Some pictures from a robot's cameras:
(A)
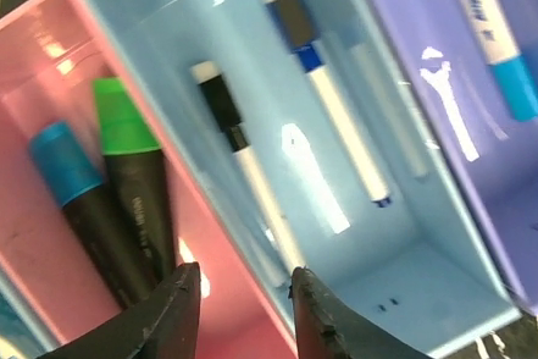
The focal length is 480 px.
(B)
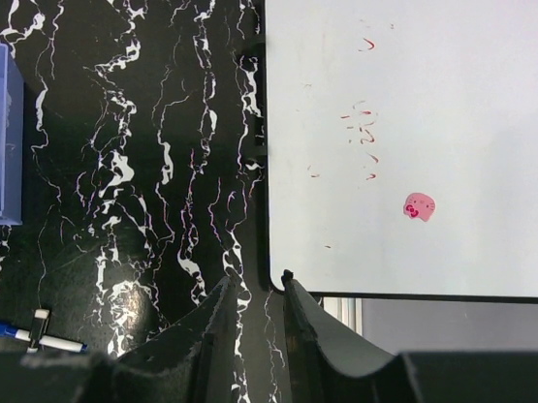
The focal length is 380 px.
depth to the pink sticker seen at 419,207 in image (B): 14.4 inches
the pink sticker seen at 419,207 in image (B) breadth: 1.1 inches
